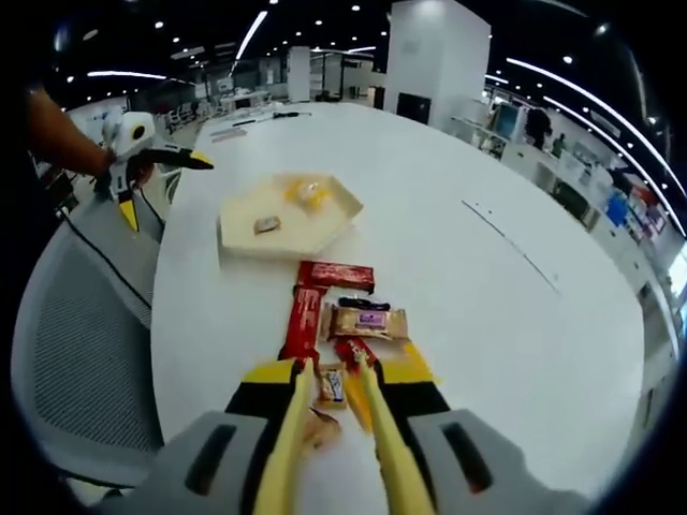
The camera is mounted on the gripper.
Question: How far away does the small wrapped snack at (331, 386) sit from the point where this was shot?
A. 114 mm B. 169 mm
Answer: B

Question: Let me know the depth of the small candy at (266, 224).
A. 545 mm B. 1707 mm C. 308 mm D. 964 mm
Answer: C

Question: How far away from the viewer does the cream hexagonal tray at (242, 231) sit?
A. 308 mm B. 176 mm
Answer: A

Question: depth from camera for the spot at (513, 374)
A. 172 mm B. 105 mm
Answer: A

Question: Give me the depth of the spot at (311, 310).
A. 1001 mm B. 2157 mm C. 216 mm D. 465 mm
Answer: C

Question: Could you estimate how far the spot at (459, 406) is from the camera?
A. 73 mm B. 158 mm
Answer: B

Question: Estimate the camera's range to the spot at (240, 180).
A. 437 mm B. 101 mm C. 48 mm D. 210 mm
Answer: A

